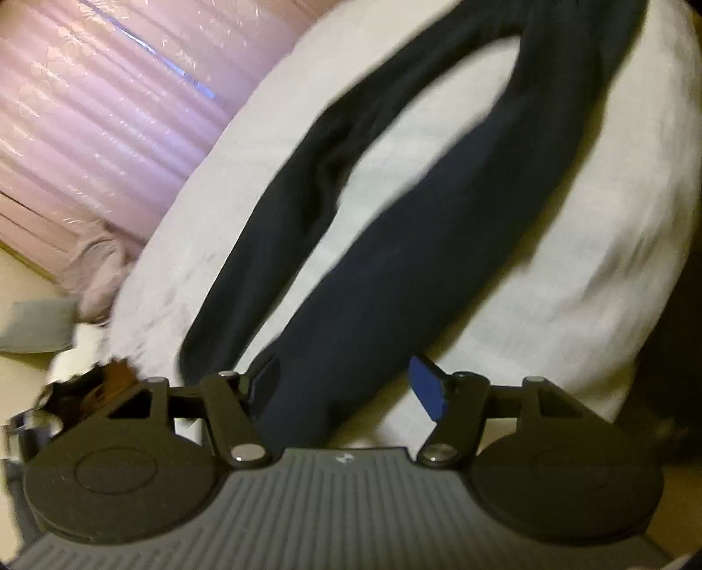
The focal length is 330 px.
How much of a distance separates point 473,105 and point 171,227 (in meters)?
1.078

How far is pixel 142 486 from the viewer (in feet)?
0.144

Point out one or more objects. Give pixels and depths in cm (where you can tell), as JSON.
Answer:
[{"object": "white bed", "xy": [571, 263], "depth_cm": 15.1}, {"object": "pink curtain", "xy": [88, 110]}]

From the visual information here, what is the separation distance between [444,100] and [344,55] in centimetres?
51.5

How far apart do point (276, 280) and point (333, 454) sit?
0.895 feet

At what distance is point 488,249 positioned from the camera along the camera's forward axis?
187 mm

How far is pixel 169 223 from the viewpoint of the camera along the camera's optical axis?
3.674 feet

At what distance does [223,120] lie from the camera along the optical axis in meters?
1.644

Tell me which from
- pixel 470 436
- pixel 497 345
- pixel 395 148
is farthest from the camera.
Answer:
pixel 395 148

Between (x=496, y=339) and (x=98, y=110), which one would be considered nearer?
(x=496, y=339)

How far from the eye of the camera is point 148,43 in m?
1.182

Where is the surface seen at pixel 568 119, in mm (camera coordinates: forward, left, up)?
(171, -160, 119)

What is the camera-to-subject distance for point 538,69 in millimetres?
188

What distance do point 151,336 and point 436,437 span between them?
2.388ft

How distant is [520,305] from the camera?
6.48 inches

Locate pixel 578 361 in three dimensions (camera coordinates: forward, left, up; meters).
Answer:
(0.127, -0.115, -0.038)

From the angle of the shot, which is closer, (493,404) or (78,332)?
(493,404)

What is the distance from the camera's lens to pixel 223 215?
625 mm
